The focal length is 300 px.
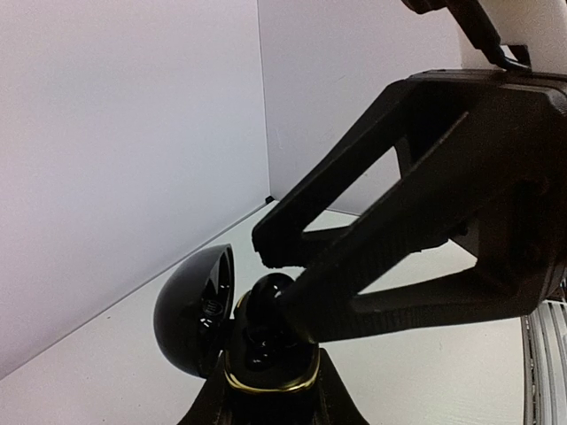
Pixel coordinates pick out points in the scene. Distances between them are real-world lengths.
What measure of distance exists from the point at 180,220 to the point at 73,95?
0.370 meters

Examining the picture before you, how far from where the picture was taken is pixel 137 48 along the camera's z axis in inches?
19.25

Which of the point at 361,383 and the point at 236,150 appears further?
the point at 236,150

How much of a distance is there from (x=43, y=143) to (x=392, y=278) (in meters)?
0.677

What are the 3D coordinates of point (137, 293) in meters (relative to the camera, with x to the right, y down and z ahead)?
(-0.280, 0.177, 0.556)

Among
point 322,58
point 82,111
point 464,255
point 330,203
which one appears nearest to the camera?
point 330,203

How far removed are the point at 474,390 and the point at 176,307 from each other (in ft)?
1.418

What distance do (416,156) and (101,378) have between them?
49.6 cm

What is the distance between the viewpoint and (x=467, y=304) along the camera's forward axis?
64mm

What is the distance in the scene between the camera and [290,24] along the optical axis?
738 mm

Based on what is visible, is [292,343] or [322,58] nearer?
[292,343]

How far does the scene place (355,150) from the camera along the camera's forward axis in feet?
0.293

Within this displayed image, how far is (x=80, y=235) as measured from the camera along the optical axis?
468mm

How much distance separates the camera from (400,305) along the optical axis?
66mm

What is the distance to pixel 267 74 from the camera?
0.838 metres

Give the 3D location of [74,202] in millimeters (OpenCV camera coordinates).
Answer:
(-352, -8, 451)

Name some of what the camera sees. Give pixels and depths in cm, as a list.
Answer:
- charging case (266,376): 6.6 cm
- black earbud (266,297): 8.7 cm

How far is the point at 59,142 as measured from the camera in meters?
0.406
